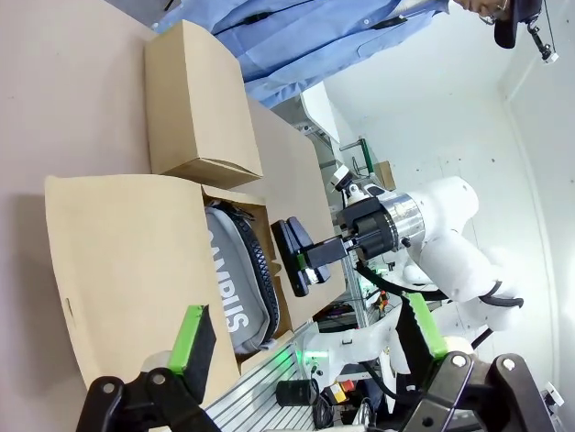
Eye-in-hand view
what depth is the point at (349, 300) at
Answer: 205 centimeters
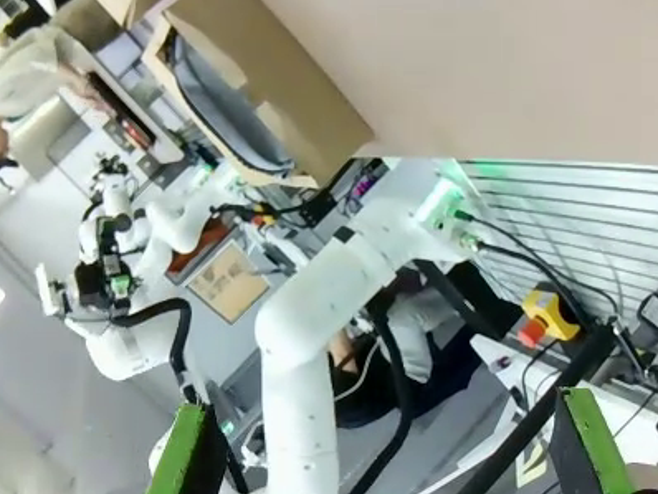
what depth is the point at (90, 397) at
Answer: 454 centimeters
